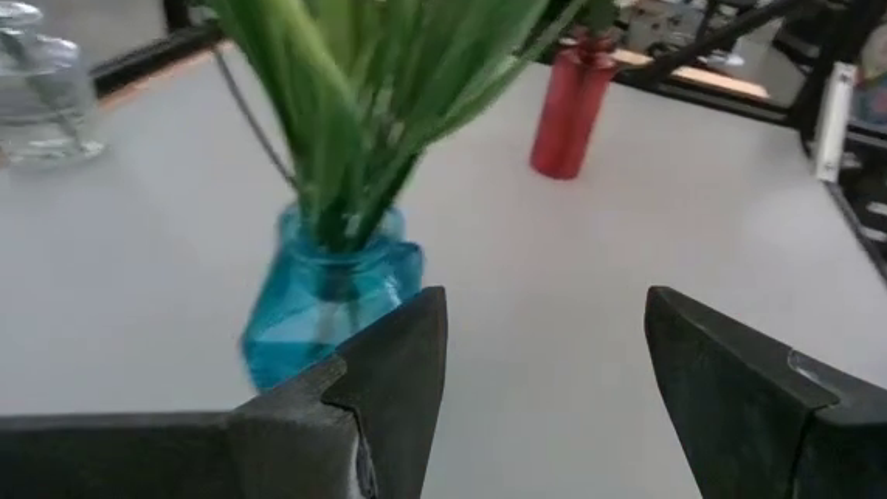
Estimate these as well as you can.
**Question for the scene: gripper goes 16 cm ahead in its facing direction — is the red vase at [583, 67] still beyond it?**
yes

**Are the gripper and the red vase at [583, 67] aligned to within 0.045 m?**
no

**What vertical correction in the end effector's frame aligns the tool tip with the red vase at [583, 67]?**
3.6 cm up

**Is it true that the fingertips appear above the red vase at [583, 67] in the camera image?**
no

